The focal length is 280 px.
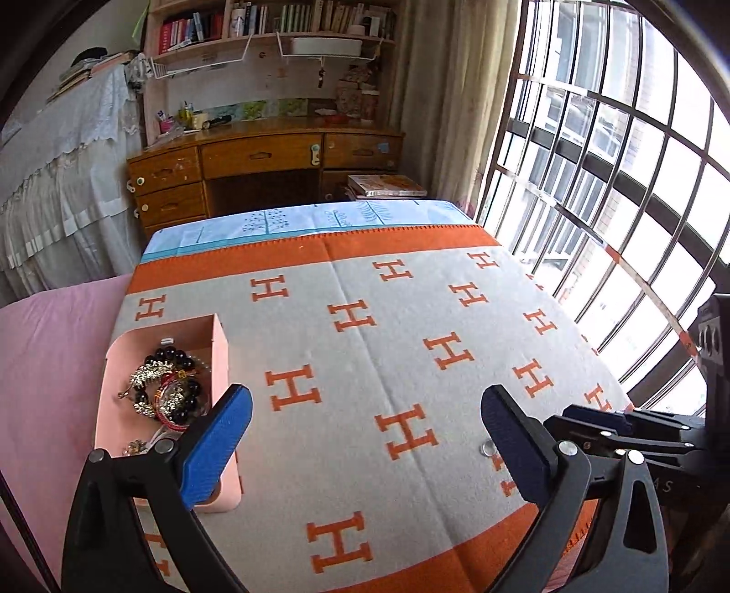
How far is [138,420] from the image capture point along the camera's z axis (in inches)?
7.68

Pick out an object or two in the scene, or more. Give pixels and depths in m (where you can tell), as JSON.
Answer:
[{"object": "tangled jewelry", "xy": [167, 392], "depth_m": 0.206}, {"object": "window", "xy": [639, 183]}]

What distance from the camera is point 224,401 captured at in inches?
3.59

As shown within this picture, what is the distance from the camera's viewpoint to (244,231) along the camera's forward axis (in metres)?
0.45

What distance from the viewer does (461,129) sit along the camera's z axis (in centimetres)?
68.2

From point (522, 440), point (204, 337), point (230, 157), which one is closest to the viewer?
point (522, 440)

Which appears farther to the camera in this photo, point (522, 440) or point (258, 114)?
point (258, 114)

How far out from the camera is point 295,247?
41.6 centimetres

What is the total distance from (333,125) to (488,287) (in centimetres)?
99.2

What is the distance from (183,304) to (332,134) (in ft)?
3.06

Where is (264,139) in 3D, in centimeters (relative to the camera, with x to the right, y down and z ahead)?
(-37.8, -64.6, 88.2)

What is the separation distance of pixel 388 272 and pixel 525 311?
8.42 inches

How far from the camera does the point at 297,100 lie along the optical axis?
3.904ft

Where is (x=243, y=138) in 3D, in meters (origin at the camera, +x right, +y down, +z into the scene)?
(-0.457, -0.650, 0.853)

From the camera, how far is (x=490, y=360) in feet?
0.98

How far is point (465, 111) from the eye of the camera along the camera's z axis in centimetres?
64.1

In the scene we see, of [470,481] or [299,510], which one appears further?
[470,481]

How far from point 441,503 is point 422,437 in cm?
6.5
